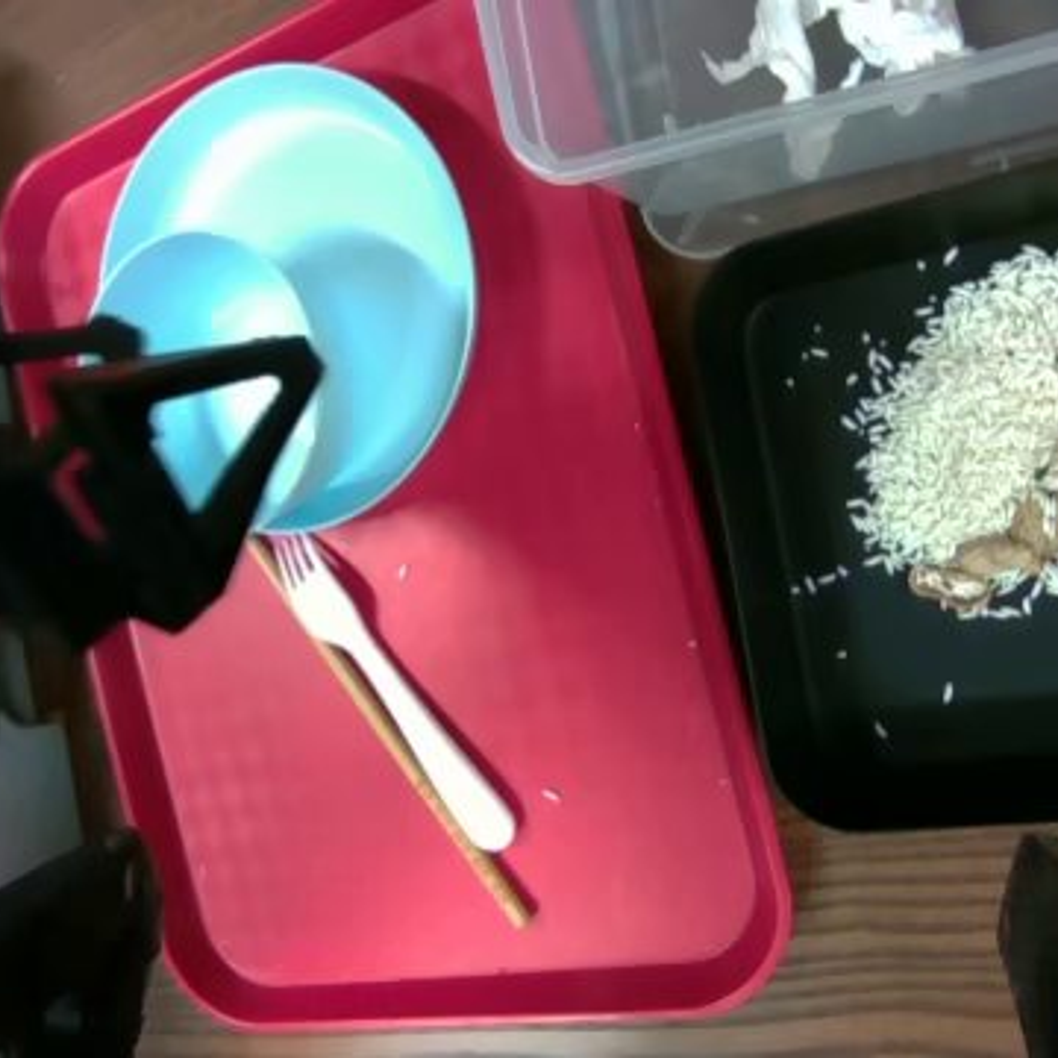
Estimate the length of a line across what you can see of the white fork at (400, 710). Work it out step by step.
Real size: about 15.9 cm
Endpoints: (276, 540), (501, 848)
Apparent size = sqrt((501 - 276)^2 + (848 - 540)^2) = 381 px
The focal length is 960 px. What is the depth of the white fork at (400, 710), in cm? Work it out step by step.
Depth = focal length * real size / apparent size = 960 * 15.9 / 381 = 40.1 cm
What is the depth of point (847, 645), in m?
0.33
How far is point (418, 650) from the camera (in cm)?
39.1
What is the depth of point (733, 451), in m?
0.33
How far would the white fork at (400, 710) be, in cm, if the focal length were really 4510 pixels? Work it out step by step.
Depth = focal length * real size / apparent size = 4510 * 15.9 / 381 = 188.2 cm
